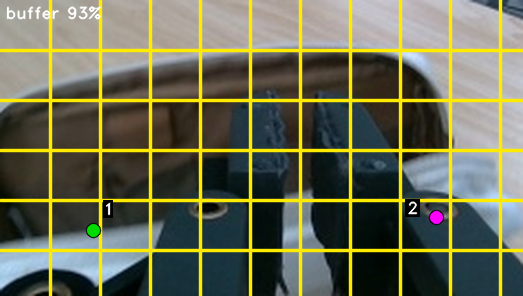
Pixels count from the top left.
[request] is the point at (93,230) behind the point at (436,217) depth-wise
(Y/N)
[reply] Y
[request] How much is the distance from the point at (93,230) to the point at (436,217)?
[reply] Roughly 0.183 m
